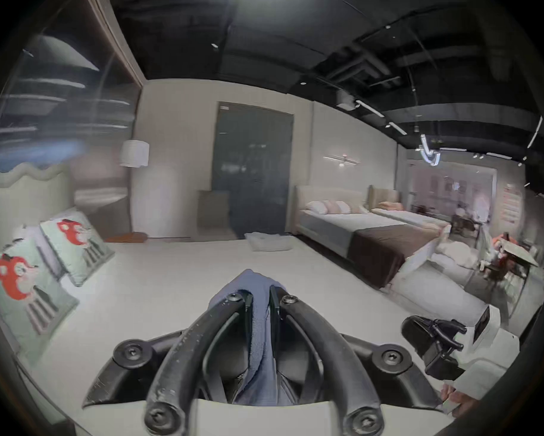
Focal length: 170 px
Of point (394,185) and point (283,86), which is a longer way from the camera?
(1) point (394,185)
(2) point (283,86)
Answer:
1
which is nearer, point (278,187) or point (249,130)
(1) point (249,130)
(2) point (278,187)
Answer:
1
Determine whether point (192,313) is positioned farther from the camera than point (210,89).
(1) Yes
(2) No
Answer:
2
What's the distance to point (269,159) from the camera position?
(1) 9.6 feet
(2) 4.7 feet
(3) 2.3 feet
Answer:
1
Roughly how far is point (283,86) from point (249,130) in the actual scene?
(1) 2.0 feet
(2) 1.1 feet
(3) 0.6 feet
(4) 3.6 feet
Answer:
4
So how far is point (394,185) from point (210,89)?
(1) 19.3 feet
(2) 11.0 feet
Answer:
1
